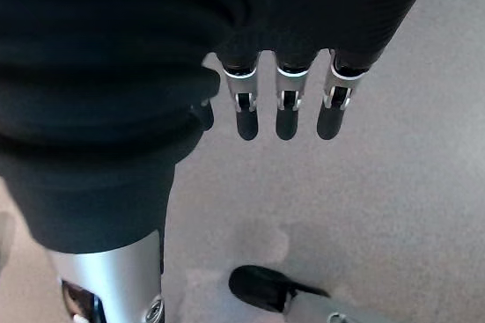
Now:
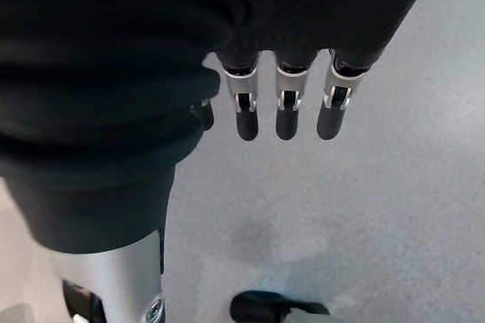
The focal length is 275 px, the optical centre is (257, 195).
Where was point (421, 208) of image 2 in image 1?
[450, 228]
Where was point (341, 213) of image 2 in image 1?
[368, 212]
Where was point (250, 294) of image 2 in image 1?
[252, 268]
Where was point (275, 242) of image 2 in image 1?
[292, 223]
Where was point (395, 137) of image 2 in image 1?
[443, 151]
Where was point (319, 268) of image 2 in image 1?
[329, 261]
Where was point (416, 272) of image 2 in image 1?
[428, 291]
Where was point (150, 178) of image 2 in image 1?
on the gripper
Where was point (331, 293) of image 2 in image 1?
[336, 289]
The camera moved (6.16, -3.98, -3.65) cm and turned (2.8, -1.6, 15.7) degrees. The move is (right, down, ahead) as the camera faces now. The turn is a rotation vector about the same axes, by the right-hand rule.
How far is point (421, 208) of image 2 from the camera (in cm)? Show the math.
Match in image 1: (450, 228)
Lens distortion: small
Corrected for the turn = (450, 228) rotated by (-2.8, 1.6, -15.7) degrees = (466, 186)
Disparity in x = 466 - 421 = 45 px
Pixels from centre = 466 - 257 = 209 px
Depth = (focal length * move right - pixels from centre * move ahead) / disparity = (275 * 6.16 - 209 * (-3.65)) / 45 = (1694 - (-762.85)) / 45 = 2456.85 / 45 = 54.6 cm
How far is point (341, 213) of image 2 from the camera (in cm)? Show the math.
Match in image 1: (368, 212)
Lens distortion: small
Corrected for the turn = (368, 212) rotated by (-2.8, 1.6, -15.7) degrees = (379, 193)
Disparity in x = 379 - 341 = 38 px
Pixels from centre = 379 - 257 = 122 px
Depth = (focal length * move right - pixels from centre * move ahead) / disparity = (275 * 6.16 - 122 * (-3.65)) / 38 = (1694 - (-445.3)) / 38 = 2139.3 / 38 = 56.3 cm
